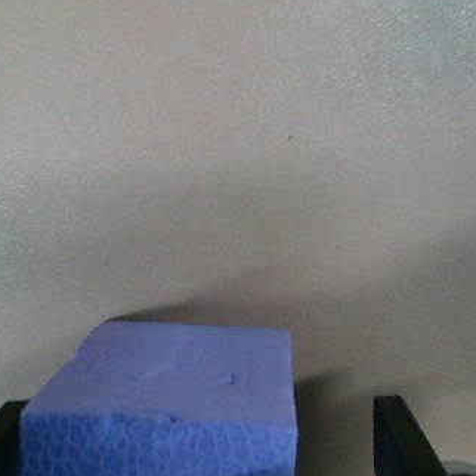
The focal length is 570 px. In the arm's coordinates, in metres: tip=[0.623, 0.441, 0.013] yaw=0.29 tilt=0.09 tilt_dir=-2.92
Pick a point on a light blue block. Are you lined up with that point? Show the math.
Light blue block: at (160, 438)
Where the gripper would land: (206, 405)
Gap right in the image ≈ -0.003 m
Gap up in the image ≈ 0.015 m (measured parallel to the ground, though from here the point appears below the landing spot)
Image right, in the arm's axes = (cos(yaw), sin(yaw)) = (cos(0.29), sin(0.29)) = (0.958, 0.286)
Image up, in the arm's axes = (-sin(yaw), cos(yaw)) = (-0.286, 0.958)
Move = gap right * image right + gap up * image up = -0.003 * (0.958, 0.286) + 0.015 * (-0.286, 0.958) = (-0.007, 0.014) m
New position = tip + move = (0.623, 0.441) + (-0.007, 0.014) = (0.616, 0.455) m
Distance to move = sqrt((-0.007)^2 + 0.014^2) = 0.016 m
Lined up (within 0.02 m)? 0.016 < 0.02, so yes
